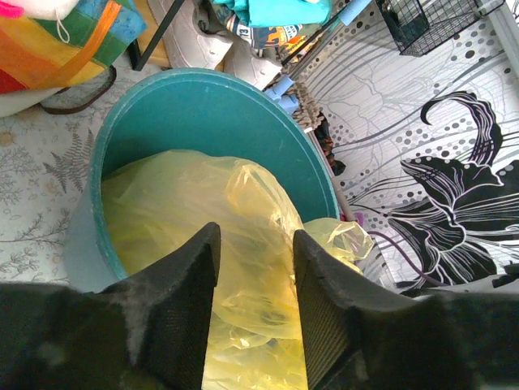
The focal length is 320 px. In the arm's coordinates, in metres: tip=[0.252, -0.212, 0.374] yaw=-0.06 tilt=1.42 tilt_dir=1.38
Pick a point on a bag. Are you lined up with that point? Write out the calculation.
Bag: pixel (235, 244)
Where the gripper would land if lowered straight down: (73, 306)
Offset right in the image ≈ 0.009 m
Offset up in the image ≈ 0.004 m
Image right, in the arm's axes = (cos(yaw), sin(yaw)) = (cos(-0.06), sin(-0.06)) = (0.998, -0.060)
Image up, in the arm's axes = (-sin(yaw), cos(yaw)) = (0.060, 0.998)
Move = offset right * image right + offset up * image up = 0.009 * (0.998, -0.060) + 0.004 * (0.060, 0.998) = (0.009, 0.003) m
Target = tip + move = (0.252, -0.212) + (0.009, 0.003) = (0.261, -0.209) m
Length of the move = sqrt(0.009^2 + 0.003^2) = 0.009 m
Lined up (within 0.02 m)? 0.009 < 0.02, so yes
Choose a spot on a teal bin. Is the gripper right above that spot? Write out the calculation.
Teal bin: pixel (203, 106)
Where the gripper would land if lowered straight down: (73, 306)
Offset right in the image ≈ 0.021 m
Offset up in the image ≈ 0.174 m
Image right, in the arm's axes = (cos(yaw), sin(yaw)) = (cos(-0.06), sin(-0.06)) = (0.998, -0.060)
Image up, in the arm's axes = (-sin(yaw), cos(yaw)) = (0.060, 0.998)
Move = offset right * image right + offset up * image up = 0.021 * (0.998, -0.060) + 0.174 * (0.060, 0.998) = (0.031, 0.172) m
Target = tip + move = (0.252, -0.212) + (0.031, 0.172) = (0.283, -0.040) m
Length of the move = sqrt(0.031^2 + 0.172^2) = 0.175 m
Lined up (within 0.02 m)? 0.175 >= 0.02, so no
